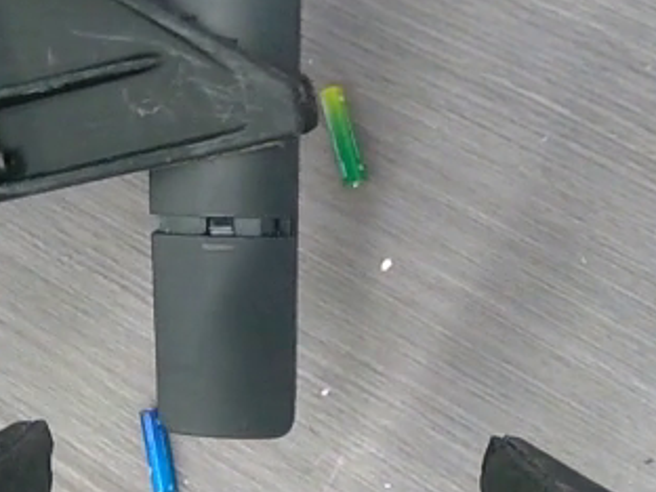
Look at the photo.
In this image, the depth of the spot at pixel 43,333 is roughly 0.384 m.
The range offset of the spot at pixel 455,13 beyond the spot at pixel 118,87 is 0.168 m.
In this photo, of the spot at pixel 101,116 and the spot at pixel 566,45, the more distant one is the spot at pixel 566,45.
In camera coordinates, the spot at pixel 421,352 has a depth of 0.357 m.
The spot at pixel 438,295 lies at roughly 0.358 m from the camera.
Straight-line distance, the spot at pixel 421,352 to the spot at pixel 566,45: 0.141 m.
